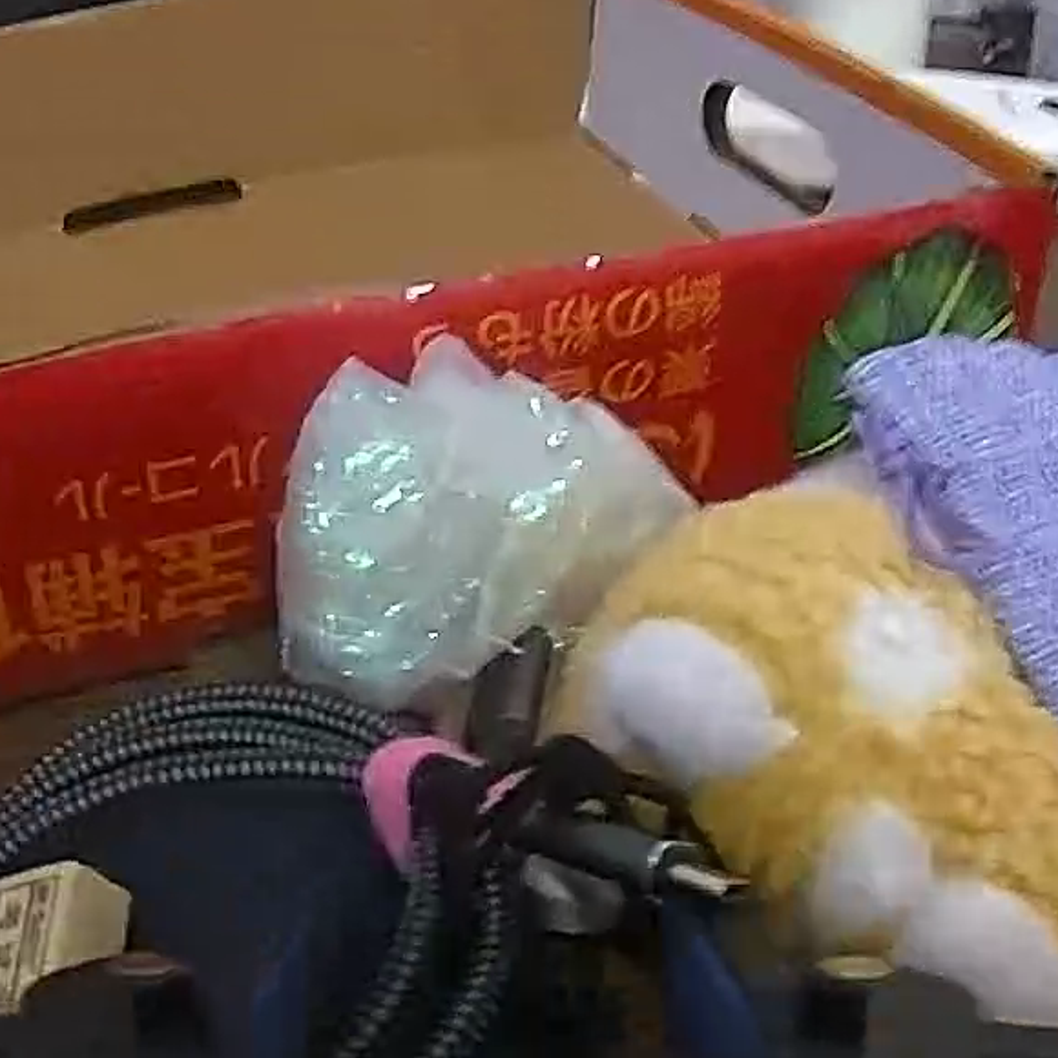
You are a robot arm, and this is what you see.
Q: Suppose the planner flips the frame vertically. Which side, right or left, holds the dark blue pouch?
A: Left
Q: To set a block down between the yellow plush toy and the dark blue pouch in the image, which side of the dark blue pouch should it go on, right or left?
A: Right
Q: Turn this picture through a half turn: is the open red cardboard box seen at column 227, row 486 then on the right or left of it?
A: Right
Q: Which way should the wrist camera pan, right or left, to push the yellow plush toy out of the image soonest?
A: Left
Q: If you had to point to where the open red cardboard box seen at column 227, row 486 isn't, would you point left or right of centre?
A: Right
